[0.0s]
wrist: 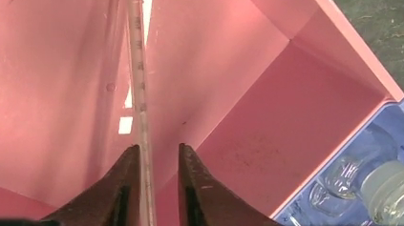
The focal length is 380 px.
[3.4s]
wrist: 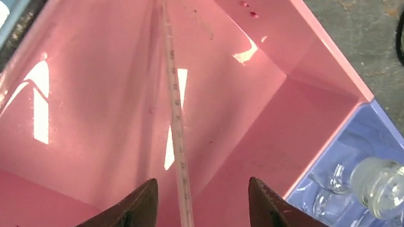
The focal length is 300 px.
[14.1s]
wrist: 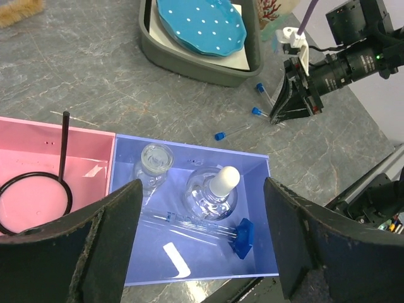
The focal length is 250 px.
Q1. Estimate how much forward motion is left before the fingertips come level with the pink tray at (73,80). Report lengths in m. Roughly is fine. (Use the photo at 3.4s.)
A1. The pink tray at (73,80) is 0.06 m ahead.

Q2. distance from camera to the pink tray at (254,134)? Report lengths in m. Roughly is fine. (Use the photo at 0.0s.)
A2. Roughly 0.20 m.

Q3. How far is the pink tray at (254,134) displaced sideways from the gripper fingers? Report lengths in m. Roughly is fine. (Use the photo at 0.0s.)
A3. Estimate: 0.05 m right.

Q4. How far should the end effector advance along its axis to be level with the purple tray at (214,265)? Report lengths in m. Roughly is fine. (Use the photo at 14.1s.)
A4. Something like 0.02 m.

